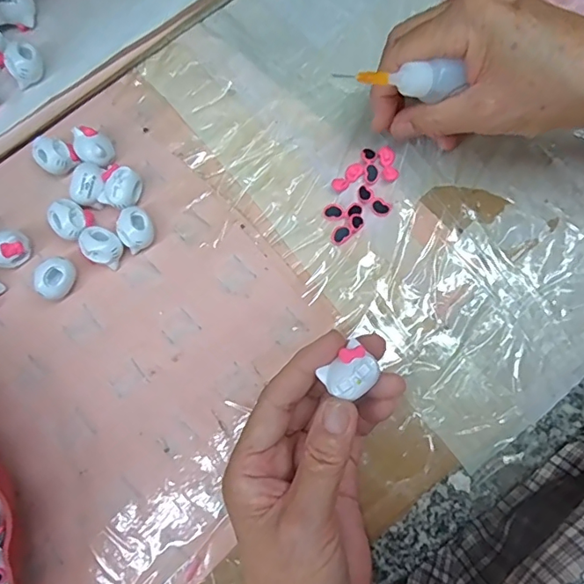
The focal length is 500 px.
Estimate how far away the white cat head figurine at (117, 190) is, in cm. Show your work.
Edges: (102, 188), (143, 187)
True span: about 2.5 cm
Span in the image = sqrt((143 - 102)^2 + (188 - 187)^2) = 41 px
Depth = focal length * true span / span in the image = 500 * 2.5 / 41 = 30.5 cm
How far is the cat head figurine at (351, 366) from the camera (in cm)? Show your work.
Edges: (328, 393), (371, 354)
True span: about 2.6 cm
Span in the image = sqrt((371 - 328)^2 + (393 - 354)^2) = 58 px
Depth = focal length * true span / span in the image = 500 * 2.6 / 58 = 22.4 cm
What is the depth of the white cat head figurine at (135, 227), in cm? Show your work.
Edges: (124, 208), (146, 248)
True span: about 2.8 cm
Span in the image = sqrt((146 - 124)^2 + (248 - 208)^2) = 46 px
Depth = focal length * true span / span in the image = 500 * 2.8 / 46 = 30.4 cm
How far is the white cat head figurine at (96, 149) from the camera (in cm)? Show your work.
Edges: (72, 147), (114, 147)
True span: about 2.7 cm
Span in the image = 114 - 72 = 42 px
Depth = focal length * true span / span in the image = 500 * 2.7 / 42 = 32.1 cm
